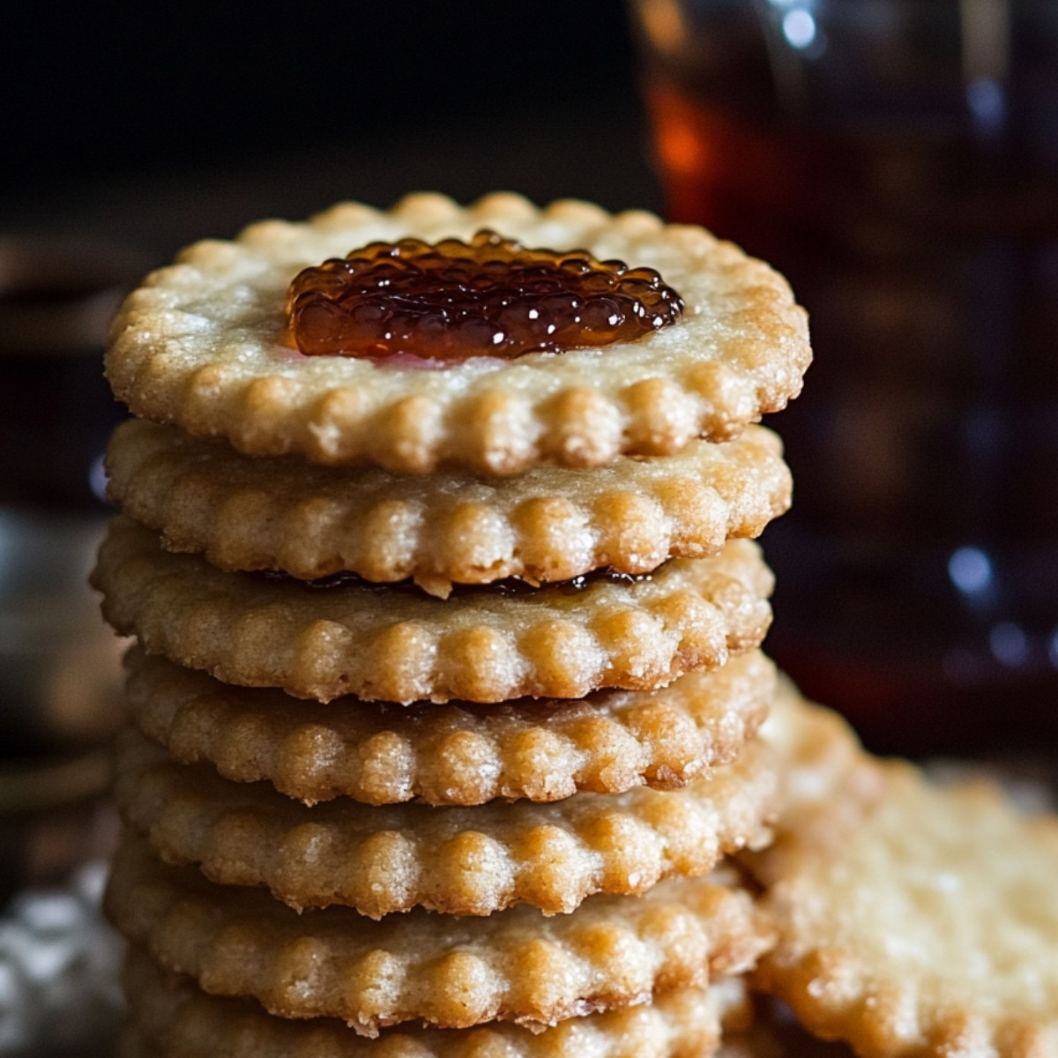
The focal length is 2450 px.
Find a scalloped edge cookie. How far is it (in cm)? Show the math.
Pixel: (481, 400)
Endpoints: (106, 358), (809, 353)
Span in pixels = √((809 - 106)² + (358 - 353)²) = 703 px
Real span ≈ 6.0 cm
Depth = focal length · real span / span in pixels = 2450 · 6.0 / 703 = 20.9 cm
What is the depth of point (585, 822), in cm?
21.3
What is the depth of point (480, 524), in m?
0.203
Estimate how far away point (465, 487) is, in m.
0.208
